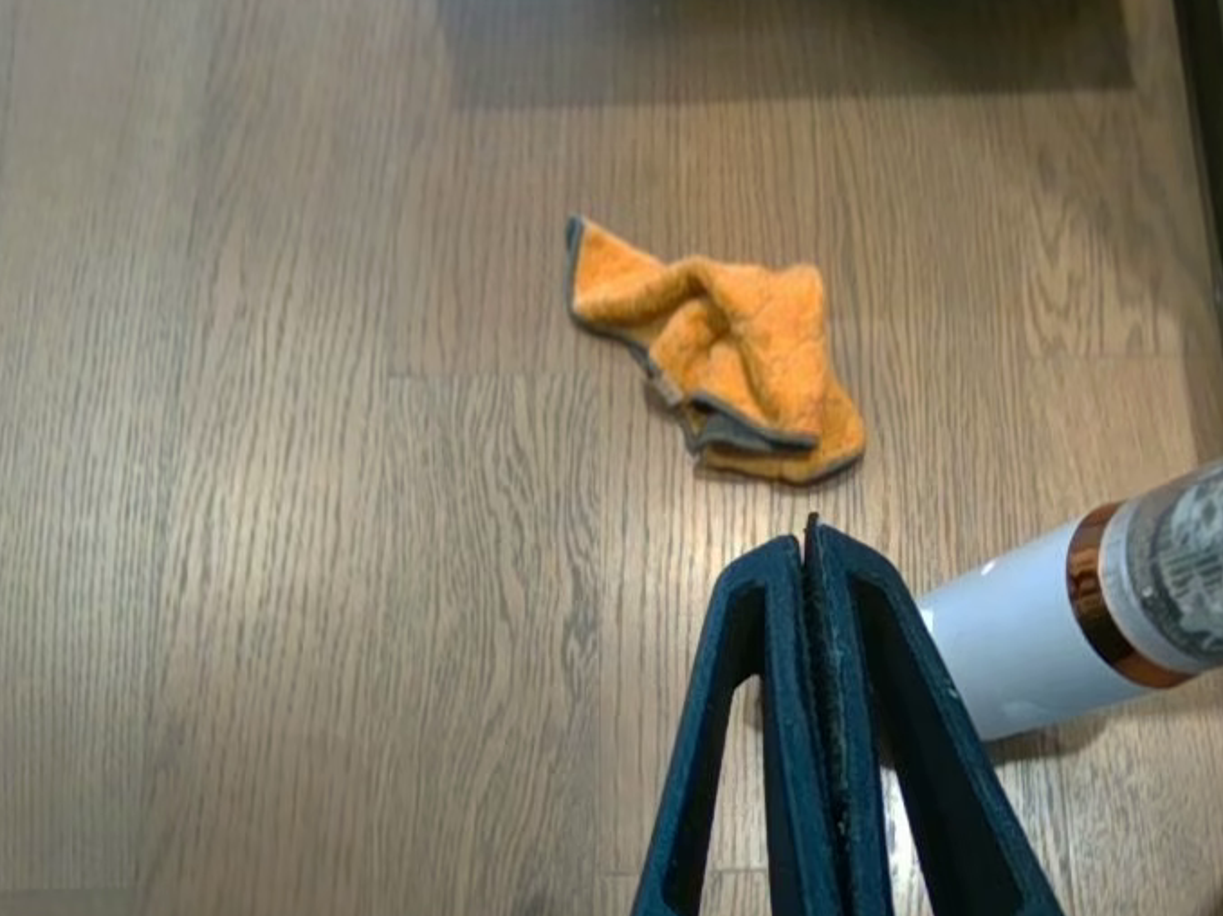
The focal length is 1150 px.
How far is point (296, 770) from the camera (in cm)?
63.0
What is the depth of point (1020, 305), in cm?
69.3
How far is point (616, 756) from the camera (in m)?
0.63
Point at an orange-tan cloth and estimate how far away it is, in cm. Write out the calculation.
Pixel: (718, 323)
Endpoints: (692, 454), (732, 263)
Apparent size = √((732 - 692)² + (454 - 263)²) = 195 px
True size ≈ 10.9 cm
Depth = focal length · true size / apparent size = 1150 · 10.9 / 195 = 64.3 cm
